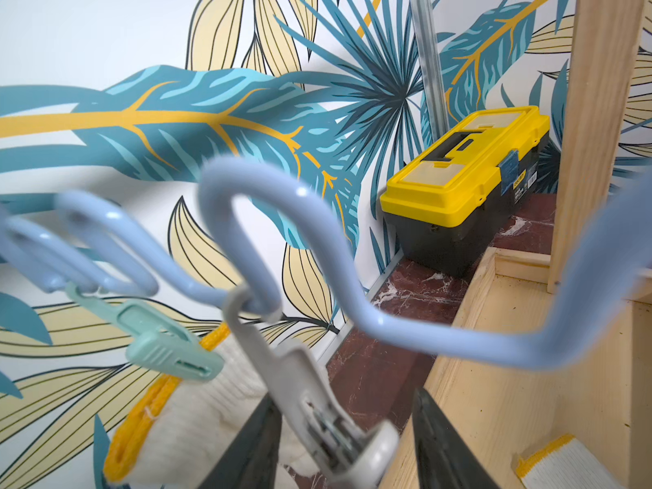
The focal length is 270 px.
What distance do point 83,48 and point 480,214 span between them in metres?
0.543

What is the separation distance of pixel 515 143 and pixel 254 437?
1.977 ft

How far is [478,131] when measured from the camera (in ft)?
1.771

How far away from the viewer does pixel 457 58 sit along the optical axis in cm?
60.9

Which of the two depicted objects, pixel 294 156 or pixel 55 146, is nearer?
pixel 55 146

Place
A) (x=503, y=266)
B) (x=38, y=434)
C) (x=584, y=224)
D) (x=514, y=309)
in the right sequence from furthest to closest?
(x=503, y=266), (x=514, y=309), (x=584, y=224), (x=38, y=434)

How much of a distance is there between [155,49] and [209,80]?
2.25 inches

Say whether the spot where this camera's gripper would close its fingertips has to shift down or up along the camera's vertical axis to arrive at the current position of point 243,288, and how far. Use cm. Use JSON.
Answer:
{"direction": "up", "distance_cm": 3.7}

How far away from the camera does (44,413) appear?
0.930 feet

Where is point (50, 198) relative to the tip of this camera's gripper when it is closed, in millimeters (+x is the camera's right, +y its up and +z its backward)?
(-259, 90, -174)

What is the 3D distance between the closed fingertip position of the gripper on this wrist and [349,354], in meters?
0.415

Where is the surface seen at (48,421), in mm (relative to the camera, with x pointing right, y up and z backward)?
(-269, -161, -286)

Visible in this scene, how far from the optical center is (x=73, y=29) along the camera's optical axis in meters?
0.268

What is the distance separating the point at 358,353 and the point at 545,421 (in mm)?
267

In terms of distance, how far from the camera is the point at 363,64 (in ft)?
1.712

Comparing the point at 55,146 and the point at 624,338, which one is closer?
the point at 55,146

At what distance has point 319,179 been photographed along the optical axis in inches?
19.09

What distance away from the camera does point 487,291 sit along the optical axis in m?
0.448

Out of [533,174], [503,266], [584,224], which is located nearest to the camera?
[584,224]

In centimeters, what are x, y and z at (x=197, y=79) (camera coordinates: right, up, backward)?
(-15.3, 18.6, -34.1)

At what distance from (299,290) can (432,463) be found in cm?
41.8

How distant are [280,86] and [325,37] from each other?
128 mm

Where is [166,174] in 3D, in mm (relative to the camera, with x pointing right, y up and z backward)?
(-183, 76, -330)

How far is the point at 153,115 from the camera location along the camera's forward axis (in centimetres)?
31.5

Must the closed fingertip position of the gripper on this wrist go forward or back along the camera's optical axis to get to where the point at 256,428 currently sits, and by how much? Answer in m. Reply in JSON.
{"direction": "back", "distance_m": 0.019}

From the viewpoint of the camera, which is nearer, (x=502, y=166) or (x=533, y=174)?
(x=502, y=166)

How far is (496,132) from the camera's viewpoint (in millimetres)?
507
